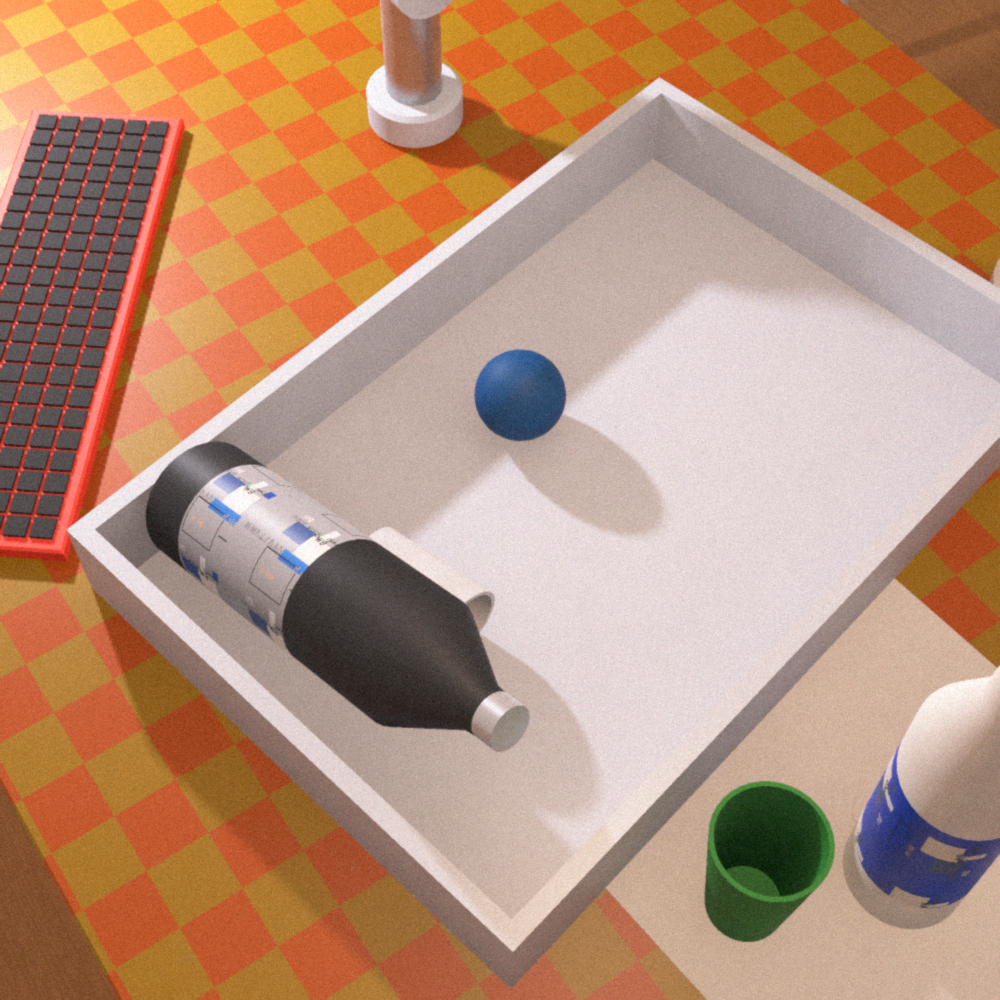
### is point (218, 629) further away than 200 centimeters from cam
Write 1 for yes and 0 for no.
0

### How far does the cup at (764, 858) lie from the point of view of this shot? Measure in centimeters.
93.0 centimeters

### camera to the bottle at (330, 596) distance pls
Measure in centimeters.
89.5 centimeters

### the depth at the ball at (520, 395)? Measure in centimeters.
107.1 centimeters

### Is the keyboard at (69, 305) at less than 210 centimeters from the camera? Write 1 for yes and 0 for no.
1

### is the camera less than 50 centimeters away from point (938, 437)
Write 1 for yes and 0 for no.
0

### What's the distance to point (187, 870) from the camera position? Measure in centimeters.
94.5 centimeters

